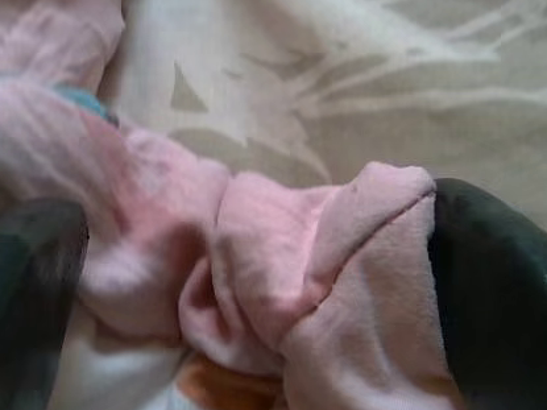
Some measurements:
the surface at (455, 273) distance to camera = 88 mm
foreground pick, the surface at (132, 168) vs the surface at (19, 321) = the surface at (19, 321)
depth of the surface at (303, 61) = 142 mm
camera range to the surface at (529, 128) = 113 mm
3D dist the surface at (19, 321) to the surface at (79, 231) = 30 mm
